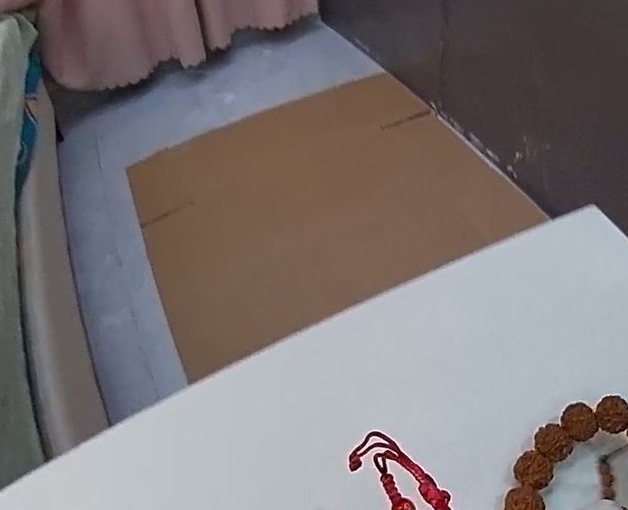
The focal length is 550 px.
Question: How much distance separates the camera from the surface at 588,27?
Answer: Approx. 27.1 inches.

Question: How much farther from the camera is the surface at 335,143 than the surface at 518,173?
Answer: Approx. 7.3 inches.

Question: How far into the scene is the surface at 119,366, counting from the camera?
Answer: Approx. 34.8 inches.

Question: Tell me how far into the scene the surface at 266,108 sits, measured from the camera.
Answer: Approx. 52.5 inches.

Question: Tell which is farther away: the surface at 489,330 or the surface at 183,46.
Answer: The surface at 183,46.

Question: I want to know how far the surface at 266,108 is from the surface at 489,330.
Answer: Approx. 44.8 inches.

